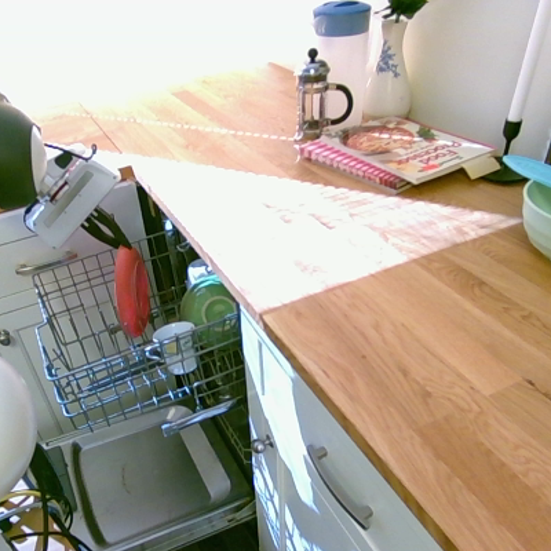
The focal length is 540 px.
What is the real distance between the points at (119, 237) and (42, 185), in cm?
16.7
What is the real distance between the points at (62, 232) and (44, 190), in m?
0.088
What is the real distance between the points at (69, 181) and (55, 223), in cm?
8.9
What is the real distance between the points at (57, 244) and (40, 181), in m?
0.129
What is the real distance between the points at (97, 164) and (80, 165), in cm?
3.0
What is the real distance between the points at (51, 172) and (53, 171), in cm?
0.4
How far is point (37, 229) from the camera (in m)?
1.042
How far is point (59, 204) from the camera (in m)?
1.023
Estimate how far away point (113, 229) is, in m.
1.046
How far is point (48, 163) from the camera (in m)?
0.969
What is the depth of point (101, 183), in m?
1.001
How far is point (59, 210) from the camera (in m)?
1.027
